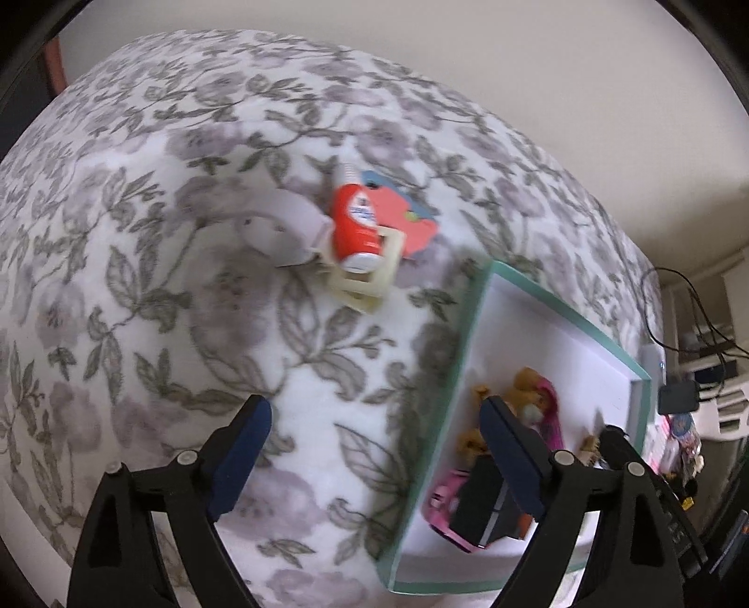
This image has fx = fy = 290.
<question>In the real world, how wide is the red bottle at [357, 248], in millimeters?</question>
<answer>24 mm</answer>
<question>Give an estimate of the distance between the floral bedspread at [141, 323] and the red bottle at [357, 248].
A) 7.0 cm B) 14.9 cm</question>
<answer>B</answer>
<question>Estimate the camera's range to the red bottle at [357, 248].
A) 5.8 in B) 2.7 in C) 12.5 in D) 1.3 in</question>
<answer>A</answer>
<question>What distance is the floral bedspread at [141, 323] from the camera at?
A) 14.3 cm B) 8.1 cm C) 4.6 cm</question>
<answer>A</answer>
